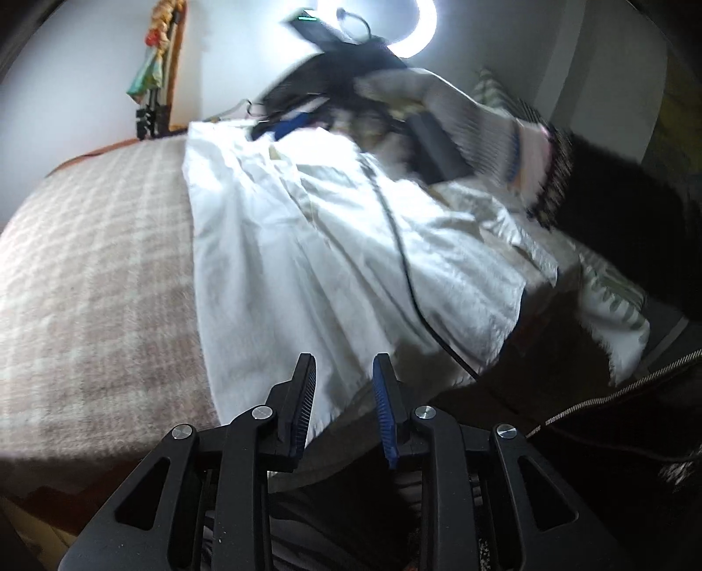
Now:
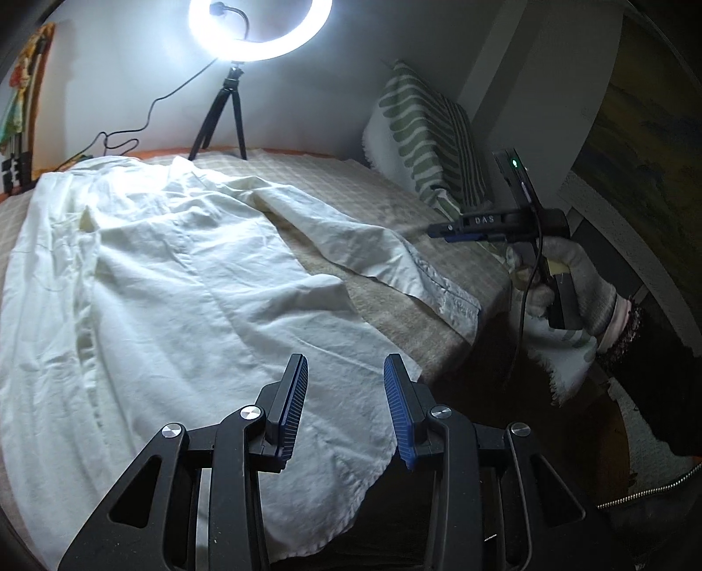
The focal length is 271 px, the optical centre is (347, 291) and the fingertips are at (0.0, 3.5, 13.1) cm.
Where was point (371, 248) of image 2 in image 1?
[485, 209]
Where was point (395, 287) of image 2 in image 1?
[501, 237]
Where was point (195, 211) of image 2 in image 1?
[361, 164]
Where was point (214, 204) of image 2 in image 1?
[371, 162]
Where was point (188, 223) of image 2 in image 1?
[358, 170]
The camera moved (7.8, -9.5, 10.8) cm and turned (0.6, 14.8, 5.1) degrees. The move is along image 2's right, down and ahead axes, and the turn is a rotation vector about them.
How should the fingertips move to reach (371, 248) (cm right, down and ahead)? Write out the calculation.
Match in image 1: (485, 209)
Lens distortion: too large to triangulate
Depth by eye ≈ 32.8 cm
Right of the camera = (x − centre x) × depth / focal length = (371 − 347) × 32.8 / 271 = 2.9 cm
Down from the camera = (y − centre y) × depth / focal length = (248 − 291) × 32.8 / 271 = -5.2 cm
Offset = (right, down, depth) − fingertips = (2.9, -5.2, 32.8) − (0.0, 3.5, 13.1) = (2.9, -8.7, 19.7) cm
Between the fingers? no
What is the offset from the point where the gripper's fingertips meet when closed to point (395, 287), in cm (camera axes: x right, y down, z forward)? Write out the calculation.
Match in image 1: (501, 237)
Lens distortion: too large to triangulate
Depth by eye ≈ 32.1 cm
Right of the camera = (x − centre x) × depth / focal length = (395 − 347) × 32.1 / 271 = 5.7 cm
Down from the camera = (y − centre y) × depth / focal length = (287 − 291) × 32.1 / 271 = -0.5 cm
Offset = (right, down, depth) − fingertips = (5.7, -0.5, 32.1) − (0.0, 3.5, 13.1) = (5.7, -4.0, 19.0) cm
Between the fingers? no
